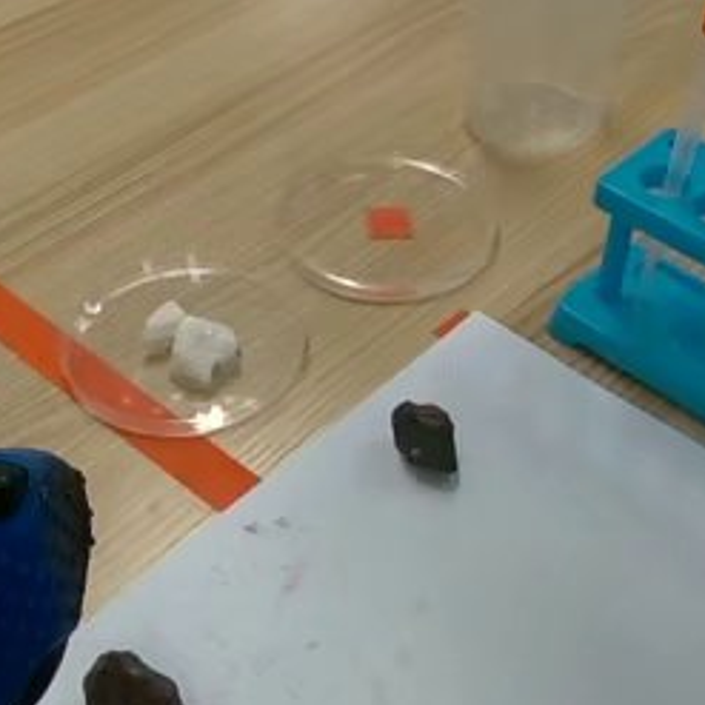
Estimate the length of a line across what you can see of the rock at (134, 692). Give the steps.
Physical span ≈ 2.4 cm
Edges: (88, 699), (175, 686)
Span in the image = √((175 − 88)² + (699 − 686)²) = 88 px
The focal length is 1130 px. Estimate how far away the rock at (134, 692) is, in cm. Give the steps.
Depth = focal length × physical span / span in the image = 1130 × 2.4 / 88 = 30.8 cm
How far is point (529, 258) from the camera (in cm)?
47.3
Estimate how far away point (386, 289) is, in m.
0.456
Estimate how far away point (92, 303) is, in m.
0.445
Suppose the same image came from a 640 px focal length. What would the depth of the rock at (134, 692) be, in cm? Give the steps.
Depth = focal length × physical span / span in the image = 640 × 2.4 / 88 = 17.5 cm
